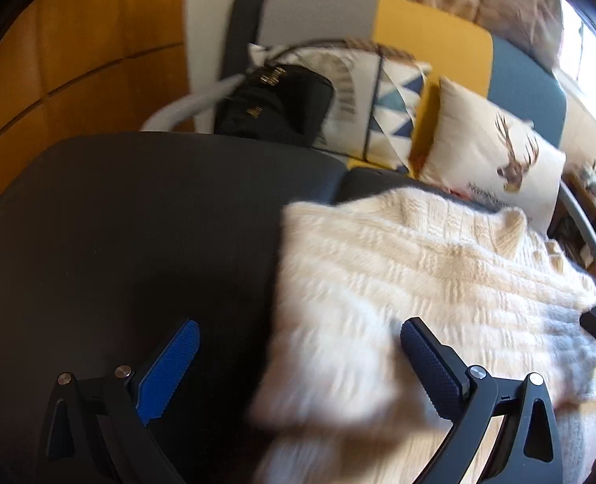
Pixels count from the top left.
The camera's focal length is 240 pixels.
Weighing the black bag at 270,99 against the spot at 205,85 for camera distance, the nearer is the black bag at 270,99.
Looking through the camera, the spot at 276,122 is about 51.3 cm away.
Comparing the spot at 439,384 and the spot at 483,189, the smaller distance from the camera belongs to the spot at 439,384.
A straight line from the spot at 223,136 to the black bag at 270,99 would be 30.2 cm long.
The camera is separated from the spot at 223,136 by 29.8 cm.
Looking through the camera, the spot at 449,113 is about 49.1 cm away.
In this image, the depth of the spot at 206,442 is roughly 8.2 cm.
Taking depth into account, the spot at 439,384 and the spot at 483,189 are 66.3 cm apart.
